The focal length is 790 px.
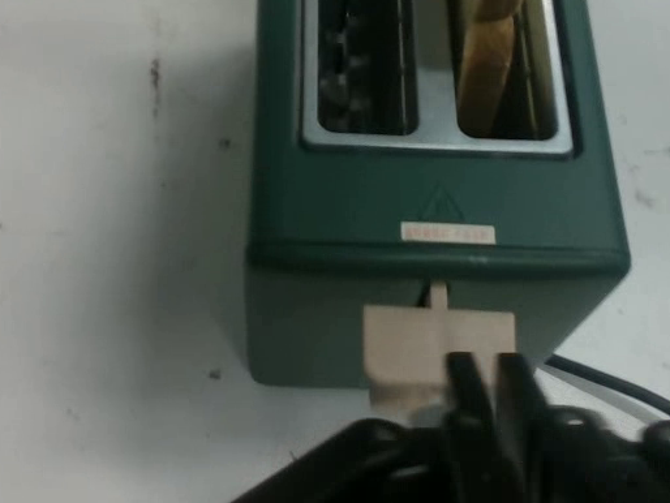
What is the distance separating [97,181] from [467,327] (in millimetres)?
251

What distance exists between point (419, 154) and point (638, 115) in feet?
0.86

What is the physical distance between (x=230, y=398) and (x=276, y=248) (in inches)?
6.13

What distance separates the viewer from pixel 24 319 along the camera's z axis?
0.40m

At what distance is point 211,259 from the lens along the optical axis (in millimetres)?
414

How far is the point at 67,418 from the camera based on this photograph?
1.233 feet

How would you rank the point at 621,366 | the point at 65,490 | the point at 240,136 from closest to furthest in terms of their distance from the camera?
the point at 65,490
the point at 621,366
the point at 240,136

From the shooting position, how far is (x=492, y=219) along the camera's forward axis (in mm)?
256

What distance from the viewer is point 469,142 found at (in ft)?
0.88

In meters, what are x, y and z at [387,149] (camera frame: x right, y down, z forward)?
(0.018, -0.035, 0.264)

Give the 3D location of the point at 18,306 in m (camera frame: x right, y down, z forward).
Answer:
(-0.156, 0.027, 0.397)

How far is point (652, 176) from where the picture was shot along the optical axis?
0.45 meters

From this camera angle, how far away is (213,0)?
484 millimetres

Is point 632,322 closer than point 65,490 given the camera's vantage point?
No

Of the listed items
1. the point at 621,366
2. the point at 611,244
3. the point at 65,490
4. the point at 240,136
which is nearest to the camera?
the point at 611,244

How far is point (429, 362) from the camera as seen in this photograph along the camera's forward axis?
0.819ft

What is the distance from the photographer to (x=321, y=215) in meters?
0.25

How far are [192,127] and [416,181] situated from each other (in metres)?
0.22

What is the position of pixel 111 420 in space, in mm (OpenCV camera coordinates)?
(-105, 80, 377)

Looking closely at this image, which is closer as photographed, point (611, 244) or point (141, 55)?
point (611, 244)

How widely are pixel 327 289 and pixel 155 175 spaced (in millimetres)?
202

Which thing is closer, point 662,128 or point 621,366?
point 621,366

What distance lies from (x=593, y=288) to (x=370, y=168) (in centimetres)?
8.5
